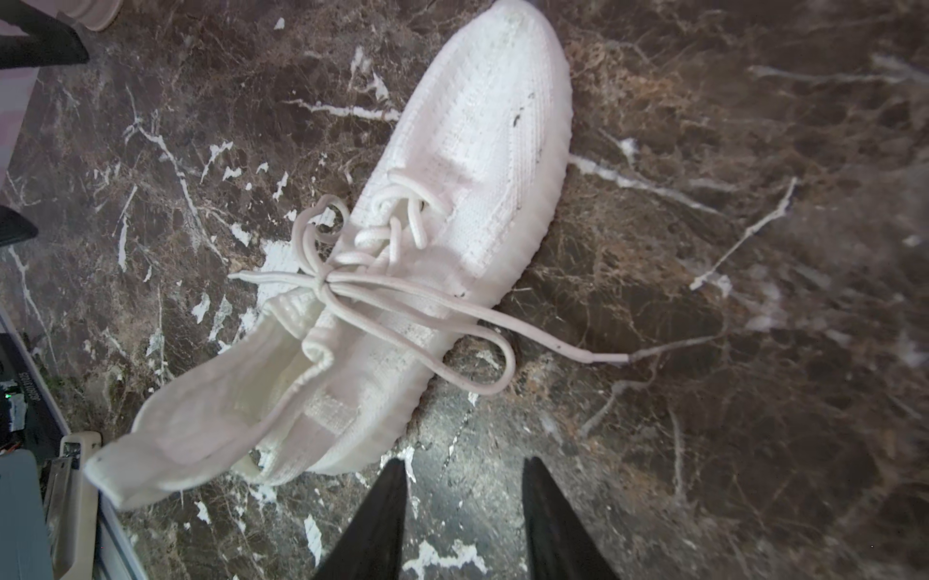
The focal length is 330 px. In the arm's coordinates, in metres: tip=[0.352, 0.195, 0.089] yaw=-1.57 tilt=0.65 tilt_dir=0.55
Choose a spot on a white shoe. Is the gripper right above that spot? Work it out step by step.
White shoe: at (311, 393)
Going straight down, the gripper lands at: (516, 407)
Error right in the picture ~ -0.074 m
Error up in the picture ~ 0.013 m
Picture right, in the arm's axes = (cos(yaw), sin(yaw)) = (cos(-1.57), sin(-1.57)) = (0.001, -1.000)
Picture up, in the arm's axes = (-sin(yaw), cos(yaw)) = (1.000, 0.001)
Move = error right * picture right + error up * picture up = -0.074 * (0.001, -1.000) + 0.013 * (1.000, 0.001) = (0.013, 0.074) m
Goal = tip + move = (0.352, 0.195) + (0.013, 0.074) = (0.365, 0.269) m
Distance to move = sqrt(0.013**2 + 0.074**2) = 0.075 m
Lined up (within 0.02 m)? 0.075 >= 0.02, so no
